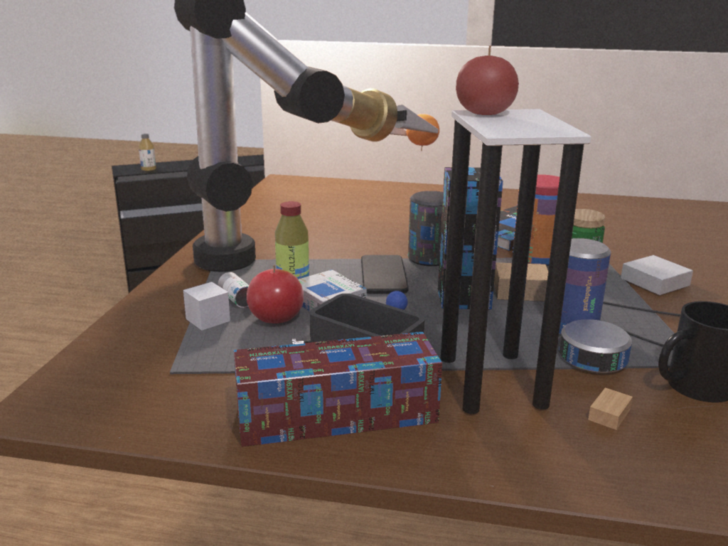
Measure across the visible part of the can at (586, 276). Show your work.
Physical size ≈ 10.5 cm
Edge pixels: (581, 319), (592, 239)
Size in the image = √((592 - 581)² + (319 - 239)²) = 81 px
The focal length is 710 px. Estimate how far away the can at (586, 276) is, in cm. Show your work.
Distance from the camera = focal length · physical size / size in the image = 710 · 10.5 / 81 = 92.0 cm
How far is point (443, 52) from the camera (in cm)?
152.3
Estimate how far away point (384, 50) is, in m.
1.54
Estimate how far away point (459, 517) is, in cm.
67.4
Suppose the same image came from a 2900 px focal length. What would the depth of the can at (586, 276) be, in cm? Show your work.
Distance from the camera = focal length · physical size / size in the image = 2900 · 10.5 / 81 = 375.9 cm
